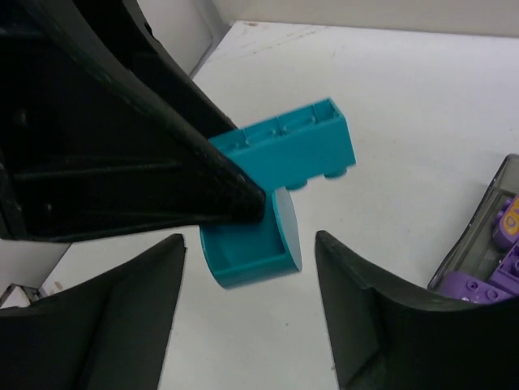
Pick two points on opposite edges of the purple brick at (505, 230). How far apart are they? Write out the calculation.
Actual size ~ 4.9 cm
Edge pixels: (505, 201), (505, 249)
Size in the image = 249 - 201 = 48 px
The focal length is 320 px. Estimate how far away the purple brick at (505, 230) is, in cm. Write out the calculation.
Depth = focal length * actual size / size in the image = 320 * 4.9 / 48 = 32.7 cm
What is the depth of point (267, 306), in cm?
40.7
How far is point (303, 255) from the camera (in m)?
0.416
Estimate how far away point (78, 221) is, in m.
0.108
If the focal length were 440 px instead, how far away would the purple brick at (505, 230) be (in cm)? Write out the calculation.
Depth = focal length * actual size / size in the image = 440 * 4.9 / 48 = 44.9 cm
